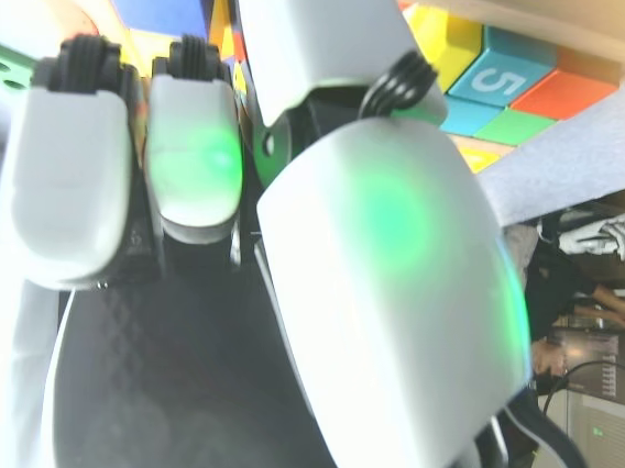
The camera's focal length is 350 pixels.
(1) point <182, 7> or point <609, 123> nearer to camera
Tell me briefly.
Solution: Point <182, 7> sits closer.
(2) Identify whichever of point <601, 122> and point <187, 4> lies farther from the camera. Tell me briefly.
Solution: Point <601, 122> sits farther back.
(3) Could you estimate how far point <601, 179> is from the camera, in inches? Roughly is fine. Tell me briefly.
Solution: I'd say 13 in.
